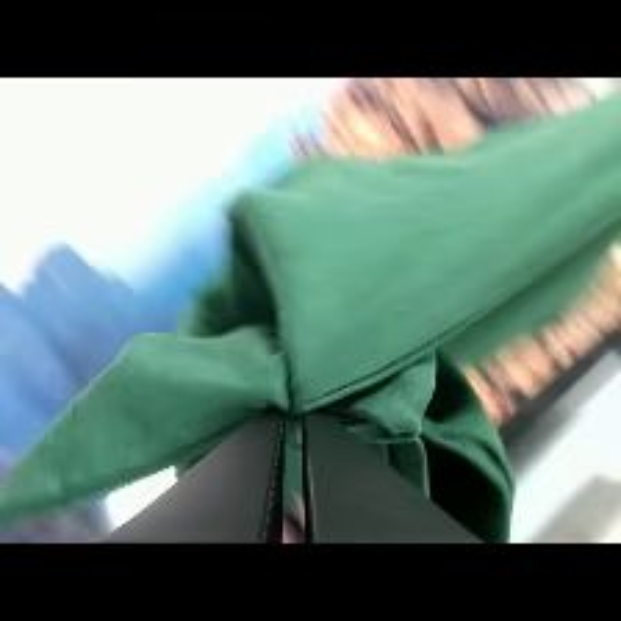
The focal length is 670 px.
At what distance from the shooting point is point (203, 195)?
77.4cm

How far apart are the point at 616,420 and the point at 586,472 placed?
0.289 feet

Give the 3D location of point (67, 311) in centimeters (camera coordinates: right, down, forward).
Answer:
(-22.6, -1.0, 68.0)

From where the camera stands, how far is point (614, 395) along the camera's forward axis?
0.790 meters

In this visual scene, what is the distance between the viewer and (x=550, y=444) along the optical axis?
2.415ft

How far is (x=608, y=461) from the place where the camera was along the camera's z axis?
0.738 meters

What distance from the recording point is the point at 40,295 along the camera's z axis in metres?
0.681

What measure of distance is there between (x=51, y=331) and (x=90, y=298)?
53mm

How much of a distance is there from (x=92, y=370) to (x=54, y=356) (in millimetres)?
40

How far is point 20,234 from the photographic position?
716 millimetres

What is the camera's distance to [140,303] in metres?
0.701

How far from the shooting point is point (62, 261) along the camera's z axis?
70.2 centimetres

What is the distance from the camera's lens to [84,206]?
74.3 centimetres

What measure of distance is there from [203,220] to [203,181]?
0.053 meters

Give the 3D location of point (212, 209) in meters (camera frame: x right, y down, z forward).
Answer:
(-0.089, -0.129, 0.768)

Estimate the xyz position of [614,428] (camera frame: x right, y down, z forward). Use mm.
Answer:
(372, 123, 764)

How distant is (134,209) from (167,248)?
0.203 feet

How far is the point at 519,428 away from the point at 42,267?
54.5cm
